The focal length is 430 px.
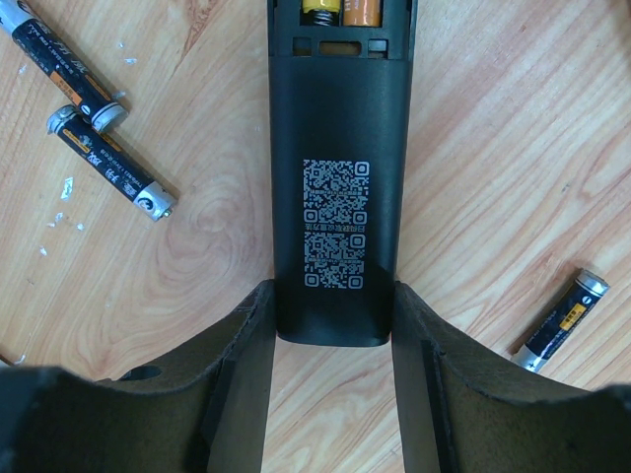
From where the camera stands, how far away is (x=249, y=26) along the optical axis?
12.3 cm

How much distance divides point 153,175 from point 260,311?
6.2 centimetres

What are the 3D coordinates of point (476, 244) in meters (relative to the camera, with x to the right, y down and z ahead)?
(0.054, 0.003, 0.140)

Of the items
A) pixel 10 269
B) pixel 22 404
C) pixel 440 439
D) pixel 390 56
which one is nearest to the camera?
pixel 22 404

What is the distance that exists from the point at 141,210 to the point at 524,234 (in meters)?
0.13

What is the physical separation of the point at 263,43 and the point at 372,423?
14.6 centimetres

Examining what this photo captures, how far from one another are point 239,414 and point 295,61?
8.6 centimetres

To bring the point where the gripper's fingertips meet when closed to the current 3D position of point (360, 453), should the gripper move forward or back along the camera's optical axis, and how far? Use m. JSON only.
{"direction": "forward", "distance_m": 0.029}

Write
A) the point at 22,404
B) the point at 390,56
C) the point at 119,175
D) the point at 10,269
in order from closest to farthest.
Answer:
the point at 22,404 → the point at 390,56 → the point at 119,175 → the point at 10,269

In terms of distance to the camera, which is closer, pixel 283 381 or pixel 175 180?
pixel 175 180

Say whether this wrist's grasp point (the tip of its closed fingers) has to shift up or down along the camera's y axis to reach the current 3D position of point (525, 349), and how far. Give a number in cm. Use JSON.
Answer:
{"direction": "down", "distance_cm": 2.2}

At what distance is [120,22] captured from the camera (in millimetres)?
126

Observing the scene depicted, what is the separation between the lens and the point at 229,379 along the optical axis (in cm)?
7.8

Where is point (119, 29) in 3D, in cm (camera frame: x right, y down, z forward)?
(-5.7, -6.0, 12.7)

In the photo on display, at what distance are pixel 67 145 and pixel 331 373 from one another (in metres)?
0.12

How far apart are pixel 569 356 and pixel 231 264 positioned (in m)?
0.13

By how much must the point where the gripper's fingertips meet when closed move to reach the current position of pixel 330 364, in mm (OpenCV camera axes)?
(-1, 30, 14)

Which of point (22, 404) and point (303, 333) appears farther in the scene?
point (303, 333)

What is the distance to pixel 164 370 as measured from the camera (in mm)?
77

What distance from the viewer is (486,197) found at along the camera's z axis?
0.14 metres

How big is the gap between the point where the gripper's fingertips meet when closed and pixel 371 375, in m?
0.04

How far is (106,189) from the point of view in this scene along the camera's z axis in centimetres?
14.5

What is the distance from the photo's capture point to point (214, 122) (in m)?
0.13

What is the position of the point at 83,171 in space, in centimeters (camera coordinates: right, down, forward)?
(-7.6, -2.1, 14.4)

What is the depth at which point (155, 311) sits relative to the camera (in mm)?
161

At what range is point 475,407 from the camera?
0.199 ft

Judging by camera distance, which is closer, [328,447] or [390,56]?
[390,56]
